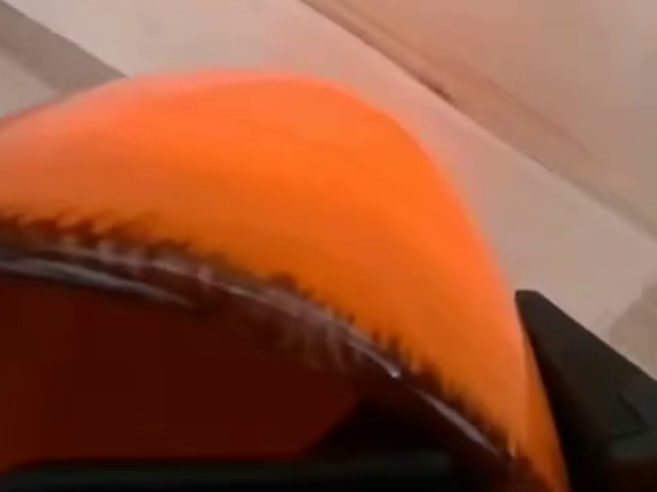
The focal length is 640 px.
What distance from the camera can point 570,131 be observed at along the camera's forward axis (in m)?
0.133

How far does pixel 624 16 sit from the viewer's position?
0.119m

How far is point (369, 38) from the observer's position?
5.26 inches

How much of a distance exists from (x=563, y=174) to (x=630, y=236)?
0.023 meters

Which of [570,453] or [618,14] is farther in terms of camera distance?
[618,14]

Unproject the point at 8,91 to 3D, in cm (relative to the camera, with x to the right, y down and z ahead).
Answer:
(-7.3, -3.6, 16.1)

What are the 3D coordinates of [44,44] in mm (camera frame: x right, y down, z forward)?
(-63, -45, 152)

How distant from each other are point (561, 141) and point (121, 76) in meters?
0.099

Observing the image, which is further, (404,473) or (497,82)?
(497,82)

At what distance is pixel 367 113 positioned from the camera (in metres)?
0.141

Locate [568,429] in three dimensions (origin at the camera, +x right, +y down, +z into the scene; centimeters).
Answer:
(2.6, 2.0, 6.7)

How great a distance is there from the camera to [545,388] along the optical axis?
0.244 ft

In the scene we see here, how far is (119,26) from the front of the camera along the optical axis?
5.75 inches

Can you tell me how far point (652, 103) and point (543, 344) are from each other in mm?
74

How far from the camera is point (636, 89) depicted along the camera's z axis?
4.92 inches

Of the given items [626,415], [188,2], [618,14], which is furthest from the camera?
[188,2]

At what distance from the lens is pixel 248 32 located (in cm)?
13.9

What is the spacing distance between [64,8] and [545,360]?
5.00 inches

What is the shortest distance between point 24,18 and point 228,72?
0.046 m

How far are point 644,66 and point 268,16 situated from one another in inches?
3.11

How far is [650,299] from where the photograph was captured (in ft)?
0.486

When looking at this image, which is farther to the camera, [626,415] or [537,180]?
[537,180]

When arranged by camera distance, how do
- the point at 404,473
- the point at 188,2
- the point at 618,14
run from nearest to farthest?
1. the point at 404,473
2. the point at 618,14
3. the point at 188,2
